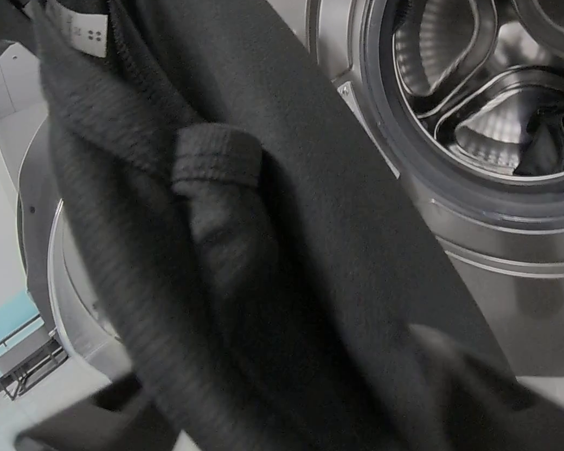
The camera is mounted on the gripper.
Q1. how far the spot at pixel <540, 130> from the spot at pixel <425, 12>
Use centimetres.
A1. 31.0

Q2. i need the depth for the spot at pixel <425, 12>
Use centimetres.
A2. 39.8

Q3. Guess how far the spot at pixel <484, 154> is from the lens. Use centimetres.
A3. 45.6

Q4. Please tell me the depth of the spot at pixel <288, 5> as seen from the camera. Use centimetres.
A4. 27.2

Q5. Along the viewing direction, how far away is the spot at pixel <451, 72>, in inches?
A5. 16.7

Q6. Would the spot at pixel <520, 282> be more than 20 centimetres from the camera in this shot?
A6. yes

